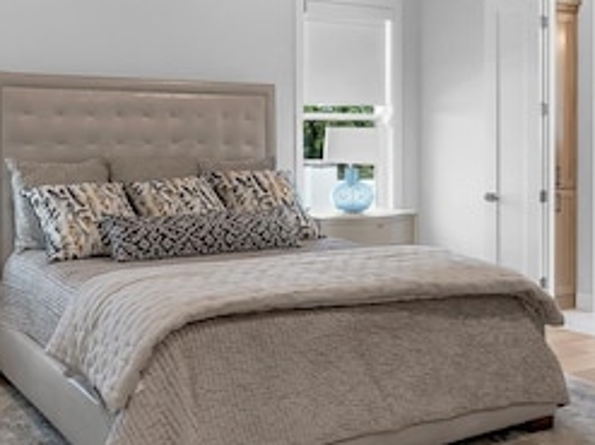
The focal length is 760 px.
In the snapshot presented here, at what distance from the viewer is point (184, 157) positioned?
4574mm

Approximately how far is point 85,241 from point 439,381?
5.57ft

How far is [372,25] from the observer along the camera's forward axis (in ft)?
18.8

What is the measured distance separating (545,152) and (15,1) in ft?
11.3

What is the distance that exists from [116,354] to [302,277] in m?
0.78

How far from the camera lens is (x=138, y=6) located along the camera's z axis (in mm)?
4534

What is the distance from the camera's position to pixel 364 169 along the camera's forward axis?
5928 millimetres

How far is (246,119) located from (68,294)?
2.18 meters

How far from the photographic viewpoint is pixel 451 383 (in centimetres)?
306

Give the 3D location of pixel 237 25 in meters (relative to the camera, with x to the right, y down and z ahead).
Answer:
(-0.41, -1.32, 4.98)

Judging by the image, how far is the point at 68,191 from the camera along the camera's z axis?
3727 millimetres

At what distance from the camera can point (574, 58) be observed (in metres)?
6.03

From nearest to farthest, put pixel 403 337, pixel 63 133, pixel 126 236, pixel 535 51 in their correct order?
pixel 403 337, pixel 126 236, pixel 63 133, pixel 535 51

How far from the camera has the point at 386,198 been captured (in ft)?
19.6

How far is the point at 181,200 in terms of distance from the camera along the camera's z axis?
3989 mm

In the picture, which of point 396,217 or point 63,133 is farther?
point 396,217

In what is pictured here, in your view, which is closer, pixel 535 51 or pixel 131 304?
pixel 131 304

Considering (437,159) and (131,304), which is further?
(437,159)

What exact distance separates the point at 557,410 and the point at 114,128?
2656 millimetres

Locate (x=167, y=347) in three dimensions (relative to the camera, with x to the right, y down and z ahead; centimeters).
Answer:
(-42, 39, 239)

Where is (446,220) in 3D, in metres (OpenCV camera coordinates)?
(1.06, -0.04, 5.89)

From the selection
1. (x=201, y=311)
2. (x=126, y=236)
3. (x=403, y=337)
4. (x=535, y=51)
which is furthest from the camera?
(x=535, y=51)

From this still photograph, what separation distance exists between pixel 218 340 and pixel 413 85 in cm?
395
